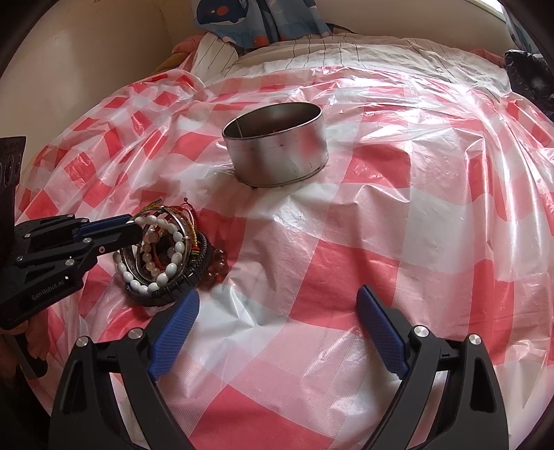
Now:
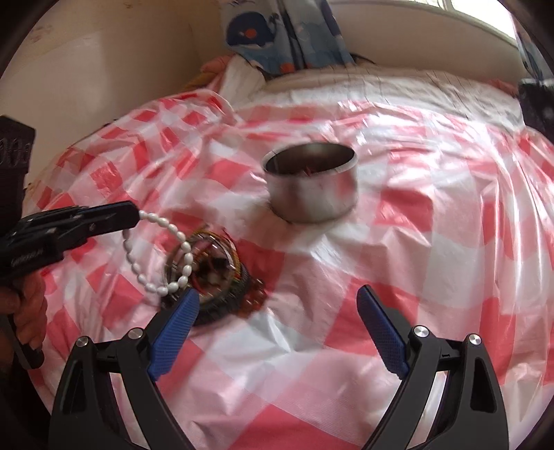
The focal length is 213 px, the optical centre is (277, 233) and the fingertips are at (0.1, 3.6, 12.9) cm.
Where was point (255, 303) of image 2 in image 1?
[216, 275]
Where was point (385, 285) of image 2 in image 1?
[357, 249]
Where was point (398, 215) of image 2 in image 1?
[370, 172]
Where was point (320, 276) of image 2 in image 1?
[282, 240]
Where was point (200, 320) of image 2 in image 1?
[163, 299]
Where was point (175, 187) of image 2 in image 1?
[145, 167]
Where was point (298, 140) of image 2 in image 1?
[264, 105]
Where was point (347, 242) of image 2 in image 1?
[313, 202]
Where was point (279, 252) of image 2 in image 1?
[241, 218]
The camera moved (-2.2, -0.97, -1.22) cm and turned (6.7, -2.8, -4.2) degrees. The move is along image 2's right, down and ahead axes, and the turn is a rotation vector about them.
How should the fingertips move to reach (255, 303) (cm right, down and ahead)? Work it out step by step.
Match in image 1: (216, 275)
Lens distortion: small
Corrected for the turn = (216, 275) rotated by (-6.7, 2.8, 4.2) degrees = (222, 297)
Parallax in x = 222 − 255 = -33 px
Pixels from centre = 222 − 277 = -55 px
Depth = (focal length × move right − pixels from centre × move ahead) ÷ parallax = (213 × (-2.2) − (-55) × (-1.22)) ÷ (-33) = (-468.6 − 67.1) ÷ (-33) = -535.7 ÷ (-33) = 16.2 cm
Right of the camera ≈ -1.7 cm
Down from the camera ≈ 5.6 cm
From the fingertips = (right, down, depth) − fingertips = (-1.7, 5.6, 16.2) − (0.1, 3.6, 12.9) = (-1.8, 2.0, 3.3) cm
Between the fingers? no
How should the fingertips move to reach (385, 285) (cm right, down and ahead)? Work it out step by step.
Match in image 1: (357, 249)
Lens distortion: too large to triangulate
Depth ≈ 13.5 cm
Right of the camera ≈ 7.7 cm
Down from the camera ≈ 3.7 cm
From the fingertips = (right, down, depth) − fingertips = (7.7, 3.7, 13.5) − (0.1, 3.6, 12.9) = (7.6, 0.1, 0.6) cm
Between the fingers? no
